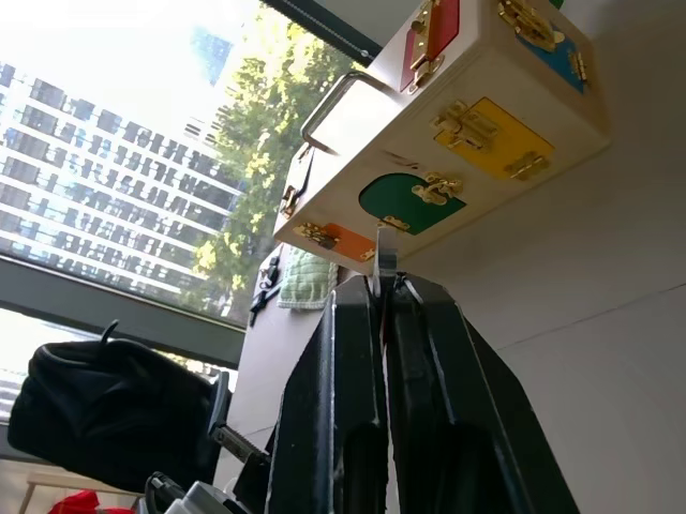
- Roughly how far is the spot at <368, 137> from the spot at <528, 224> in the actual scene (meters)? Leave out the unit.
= 0.142
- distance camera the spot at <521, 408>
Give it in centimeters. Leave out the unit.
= 6.2
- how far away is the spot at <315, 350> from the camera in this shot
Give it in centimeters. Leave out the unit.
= 7.1
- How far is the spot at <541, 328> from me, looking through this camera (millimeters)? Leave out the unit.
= 285
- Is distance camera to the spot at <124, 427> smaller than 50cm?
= No
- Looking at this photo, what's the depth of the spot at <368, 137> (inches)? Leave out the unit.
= 12.8
